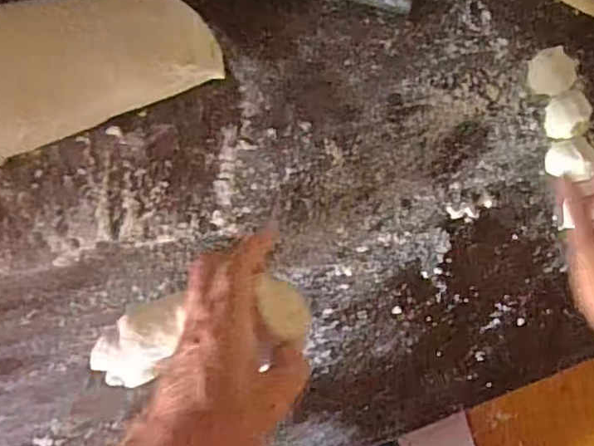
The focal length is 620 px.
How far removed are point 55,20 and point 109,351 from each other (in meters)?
0.24

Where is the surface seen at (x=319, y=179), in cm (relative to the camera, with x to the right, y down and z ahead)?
(2.2, -3.7, 52.7)

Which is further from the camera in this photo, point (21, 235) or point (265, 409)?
point (21, 235)

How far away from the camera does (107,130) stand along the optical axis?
52.5 centimetres

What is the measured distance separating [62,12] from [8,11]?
0.03 meters

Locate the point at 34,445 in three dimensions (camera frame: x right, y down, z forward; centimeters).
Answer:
(-19.9, 17.3, 54.0)

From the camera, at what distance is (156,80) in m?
0.48

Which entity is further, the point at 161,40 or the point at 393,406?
the point at 393,406

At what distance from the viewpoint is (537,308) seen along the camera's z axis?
1.731ft

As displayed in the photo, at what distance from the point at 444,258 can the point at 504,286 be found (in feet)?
0.20

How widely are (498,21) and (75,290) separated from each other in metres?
0.42

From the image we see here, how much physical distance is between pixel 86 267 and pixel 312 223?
0.593 feet

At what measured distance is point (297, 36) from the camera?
1.695 ft

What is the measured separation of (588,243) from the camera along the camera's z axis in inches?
14.78

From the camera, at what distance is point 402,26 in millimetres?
518

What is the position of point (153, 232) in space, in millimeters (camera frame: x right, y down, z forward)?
(-111, 7, 532)

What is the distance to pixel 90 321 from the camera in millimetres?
536

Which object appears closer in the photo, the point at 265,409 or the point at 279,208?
the point at 265,409

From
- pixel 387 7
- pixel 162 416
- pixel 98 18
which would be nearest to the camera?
pixel 162 416

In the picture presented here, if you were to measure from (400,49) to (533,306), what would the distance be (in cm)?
25.7

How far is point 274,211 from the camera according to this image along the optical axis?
52.8 cm

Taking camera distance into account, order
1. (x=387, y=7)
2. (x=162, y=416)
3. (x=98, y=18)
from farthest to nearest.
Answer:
(x=387, y=7)
(x=98, y=18)
(x=162, y=416)

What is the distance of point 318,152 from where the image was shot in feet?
1.72
